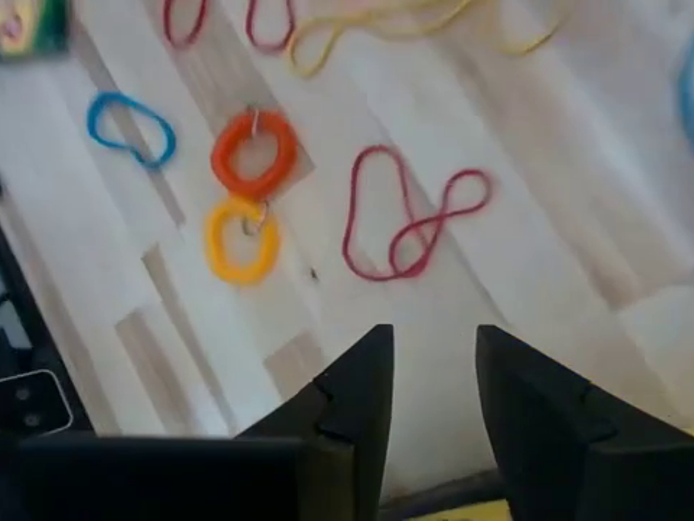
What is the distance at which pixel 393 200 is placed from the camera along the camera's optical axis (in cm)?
24.8

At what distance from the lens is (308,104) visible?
26.8 centimetres

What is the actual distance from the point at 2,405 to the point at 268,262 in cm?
18.5

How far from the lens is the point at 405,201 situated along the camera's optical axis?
245 mm

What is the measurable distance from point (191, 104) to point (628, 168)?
0.250 m

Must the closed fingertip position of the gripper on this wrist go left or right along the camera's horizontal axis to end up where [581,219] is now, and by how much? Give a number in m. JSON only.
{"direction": "right", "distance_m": 0.089}

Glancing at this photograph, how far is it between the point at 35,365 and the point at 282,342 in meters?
0.188

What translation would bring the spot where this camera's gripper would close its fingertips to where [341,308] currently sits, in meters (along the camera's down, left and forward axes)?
(0.008, 0.023, 0.153)

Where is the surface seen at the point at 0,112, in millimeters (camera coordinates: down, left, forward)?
(-109, 253, 368)

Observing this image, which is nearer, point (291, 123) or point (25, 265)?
point (291, 123)

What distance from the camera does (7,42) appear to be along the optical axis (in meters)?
0.348

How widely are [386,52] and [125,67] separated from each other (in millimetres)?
181

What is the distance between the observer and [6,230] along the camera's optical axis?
36.7cm

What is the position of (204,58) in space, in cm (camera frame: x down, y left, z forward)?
(-12.3, 8.6, 29.6)

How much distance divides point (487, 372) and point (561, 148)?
162 mm

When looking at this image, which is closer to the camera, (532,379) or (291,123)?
(532,379)

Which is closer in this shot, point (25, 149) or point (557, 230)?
point (557, 230)

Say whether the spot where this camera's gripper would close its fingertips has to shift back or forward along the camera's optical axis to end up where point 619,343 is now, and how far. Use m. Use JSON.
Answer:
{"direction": "forward", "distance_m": 0.097}

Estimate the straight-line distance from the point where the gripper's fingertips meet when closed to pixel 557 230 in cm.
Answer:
13.8

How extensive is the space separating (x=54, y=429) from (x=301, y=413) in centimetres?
31.7

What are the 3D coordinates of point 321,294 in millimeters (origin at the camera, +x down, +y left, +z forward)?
(19, 13, 265)

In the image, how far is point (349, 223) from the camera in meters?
0.257

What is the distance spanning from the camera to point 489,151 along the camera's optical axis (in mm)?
228

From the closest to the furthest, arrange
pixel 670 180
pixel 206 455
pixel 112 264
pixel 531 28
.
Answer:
pixel 206 455
pixel 670 180
pixel 531 28
pixel 112 264

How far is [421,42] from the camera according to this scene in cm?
24.1

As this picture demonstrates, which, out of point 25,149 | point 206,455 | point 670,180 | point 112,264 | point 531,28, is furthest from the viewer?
point 25,149

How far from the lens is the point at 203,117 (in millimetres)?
296
